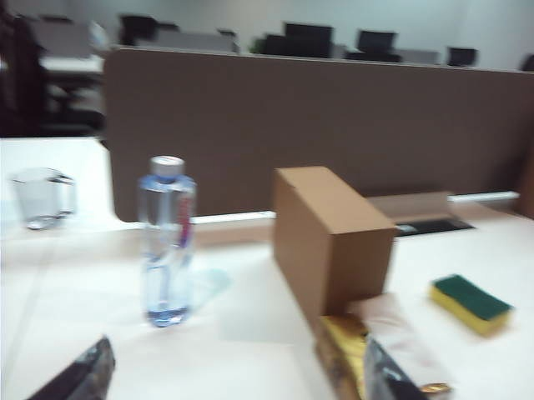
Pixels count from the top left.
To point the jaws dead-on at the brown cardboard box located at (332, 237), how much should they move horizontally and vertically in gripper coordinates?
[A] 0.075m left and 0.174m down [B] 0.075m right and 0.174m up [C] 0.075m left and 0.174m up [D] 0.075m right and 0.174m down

D

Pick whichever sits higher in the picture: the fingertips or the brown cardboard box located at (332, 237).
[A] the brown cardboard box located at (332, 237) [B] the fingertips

A

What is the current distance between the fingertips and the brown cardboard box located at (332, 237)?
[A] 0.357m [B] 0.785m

A

